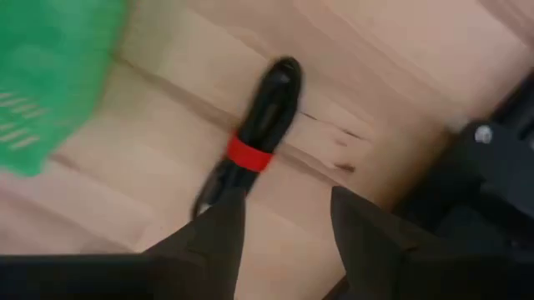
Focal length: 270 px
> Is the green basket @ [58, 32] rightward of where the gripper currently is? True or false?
False.
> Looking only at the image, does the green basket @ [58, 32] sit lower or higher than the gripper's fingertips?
Higher.
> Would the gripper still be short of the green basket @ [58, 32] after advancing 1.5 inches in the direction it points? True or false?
True.
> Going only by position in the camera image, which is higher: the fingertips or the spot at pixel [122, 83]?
The spot at pixel [122, 83].
